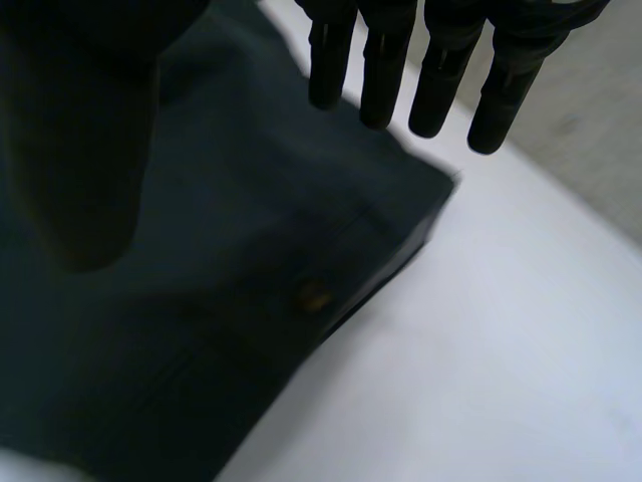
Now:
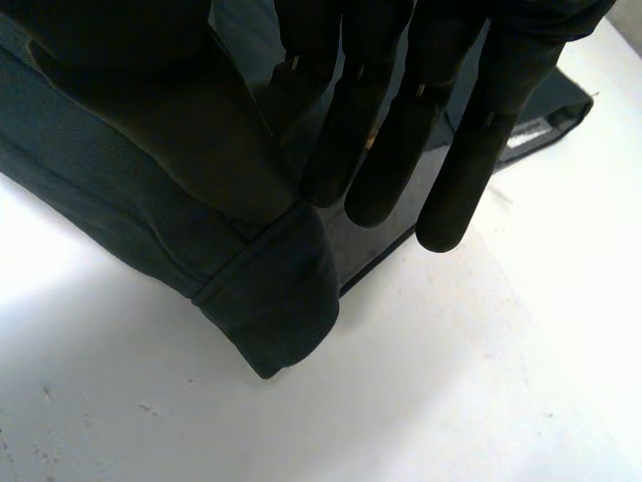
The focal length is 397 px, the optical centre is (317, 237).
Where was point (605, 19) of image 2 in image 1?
[455, 106]
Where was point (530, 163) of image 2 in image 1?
[411, 274]
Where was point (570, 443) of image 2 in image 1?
out of view
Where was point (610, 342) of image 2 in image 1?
[526, 456]
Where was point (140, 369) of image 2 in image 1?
out of view
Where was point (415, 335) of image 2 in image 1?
out of view
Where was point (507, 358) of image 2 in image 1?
out of view
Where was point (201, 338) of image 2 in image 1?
out of view
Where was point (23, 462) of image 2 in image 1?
out of view
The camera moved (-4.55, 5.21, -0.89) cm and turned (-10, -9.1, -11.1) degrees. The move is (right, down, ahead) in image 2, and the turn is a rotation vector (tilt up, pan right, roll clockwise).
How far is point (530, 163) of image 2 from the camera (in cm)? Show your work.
Match in image 1: (411, 274)
Lens distortion: small
Without the rotation = (411, 274) rotated by (10, 9.1, 11.1) degrees = (477, 229)
Parallax in y = 229 - 163 = 66 px
Pixels from centre = 229 - 237 = -8 px
Depth = (focal length * move down - pixels from centre * move ahead) / parallax = (397 * 5.21 - (-8) * (-0.89)) / 66 = (2068.37 - 7.12) / 66 = 2061.25 / 66 = 31.2 cm
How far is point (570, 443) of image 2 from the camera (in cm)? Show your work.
Match in image 1: out of view, so can't triangulate
Estimated depth ~ 20.4 cm
